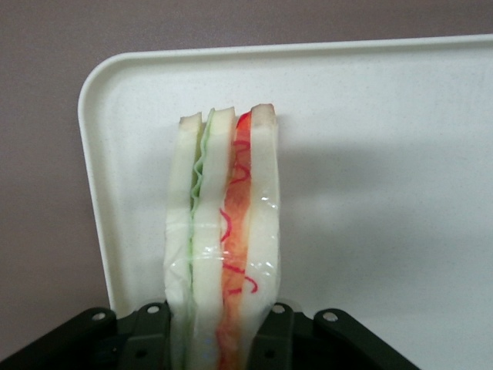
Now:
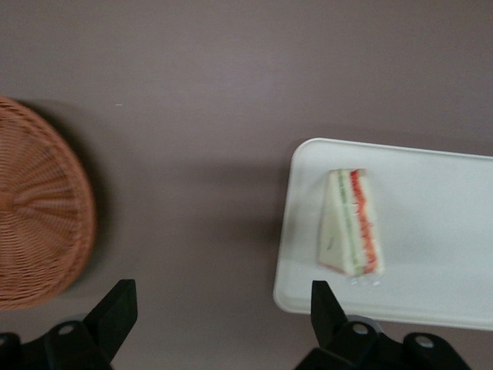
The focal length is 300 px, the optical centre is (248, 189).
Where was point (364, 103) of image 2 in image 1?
out of view
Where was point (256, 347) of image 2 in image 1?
out of view
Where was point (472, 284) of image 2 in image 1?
out of view
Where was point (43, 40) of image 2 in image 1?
out of view
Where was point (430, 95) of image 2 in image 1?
out of view
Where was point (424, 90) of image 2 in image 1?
out of view
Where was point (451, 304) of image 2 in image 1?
out of view
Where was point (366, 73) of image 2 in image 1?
out of view
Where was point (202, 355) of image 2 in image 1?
out of view
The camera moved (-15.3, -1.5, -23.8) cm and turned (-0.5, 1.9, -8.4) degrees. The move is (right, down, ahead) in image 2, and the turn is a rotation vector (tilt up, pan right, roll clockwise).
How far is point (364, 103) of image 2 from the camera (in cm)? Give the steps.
Match in image 1: out of view, so can't triangulate
Depth by eye ≈ 39.6 cm
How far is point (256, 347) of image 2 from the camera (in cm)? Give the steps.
Match in image 1: out of view, so can't triangulate
Depth by eye ≈ 48.0 cm
